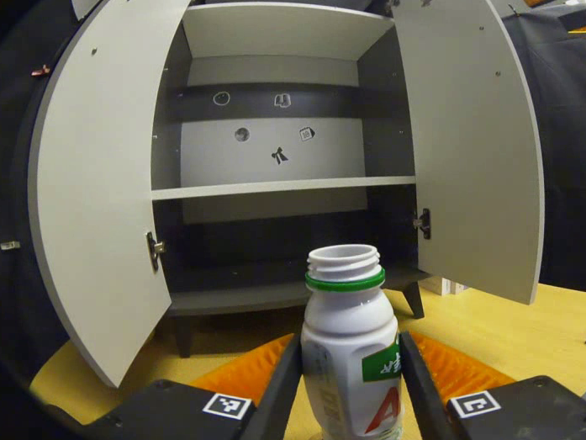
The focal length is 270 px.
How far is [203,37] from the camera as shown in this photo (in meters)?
0.508

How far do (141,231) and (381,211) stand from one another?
51.3cm

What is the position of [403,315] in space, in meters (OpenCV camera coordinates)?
(0.224, 0.237, 0.506)

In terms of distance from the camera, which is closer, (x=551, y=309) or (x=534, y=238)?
(x=534, y=238)

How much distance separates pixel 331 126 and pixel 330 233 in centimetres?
34.1

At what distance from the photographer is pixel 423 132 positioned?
0.420 m

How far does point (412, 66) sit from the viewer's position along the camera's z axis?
41.3 centimetres

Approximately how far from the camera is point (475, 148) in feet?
0.991

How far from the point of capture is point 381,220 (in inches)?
24.47

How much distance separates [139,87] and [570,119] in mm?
1492

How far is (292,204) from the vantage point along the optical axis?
684 millimetres

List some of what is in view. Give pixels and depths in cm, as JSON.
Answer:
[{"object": "bottle", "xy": [351, 348], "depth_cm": 11.1}]

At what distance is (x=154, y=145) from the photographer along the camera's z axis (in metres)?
0.425

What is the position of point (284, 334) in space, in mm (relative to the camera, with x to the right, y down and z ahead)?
(-28, 272, 523)

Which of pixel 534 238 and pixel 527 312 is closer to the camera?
pixel 534 238

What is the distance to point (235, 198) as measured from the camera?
65.5cm

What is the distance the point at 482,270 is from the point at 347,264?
314 millimetres

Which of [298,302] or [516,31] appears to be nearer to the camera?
[298,302]
